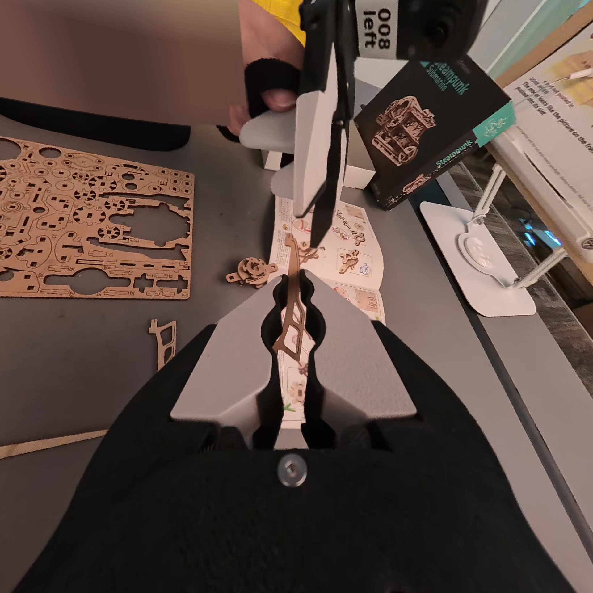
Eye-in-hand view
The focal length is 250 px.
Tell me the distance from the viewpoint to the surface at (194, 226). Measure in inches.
10.2 inches
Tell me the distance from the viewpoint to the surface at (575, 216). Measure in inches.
9.8 inches
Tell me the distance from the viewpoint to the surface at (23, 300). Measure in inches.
7.0 inches
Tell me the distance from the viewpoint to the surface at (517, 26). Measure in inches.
84.8 inches
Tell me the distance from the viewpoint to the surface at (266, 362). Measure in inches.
3.1 inches
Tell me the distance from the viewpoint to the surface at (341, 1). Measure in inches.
5.8 inches
